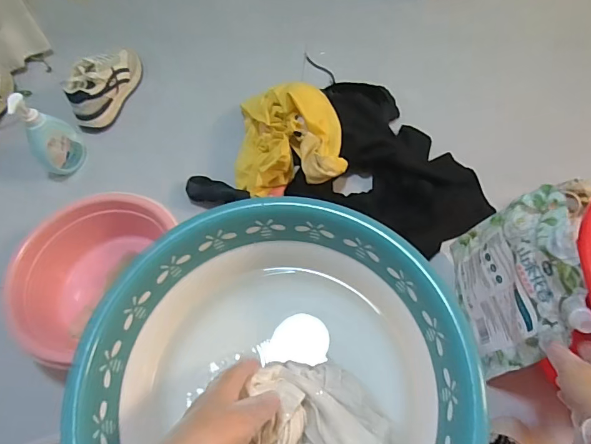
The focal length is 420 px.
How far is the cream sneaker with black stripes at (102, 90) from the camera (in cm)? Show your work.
Endpoints: (102, 54), (102, 131)
Actual size: about 19.6 cm
Size in pixels = 131 - 54 = 77 px
Depth = focal length * actual size / size in pixels = 420 * 19.6 / 77 = 106.9 cm
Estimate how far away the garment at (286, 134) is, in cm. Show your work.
Endpoints: (284, 82), (284, 187)
Actual size: about 23.0 cm
Size in pixels = 187 - 82 = 105 px
Depth = focal length * actual size / size in pixels = 420 * 23.0 / 105 = 92.0 cm
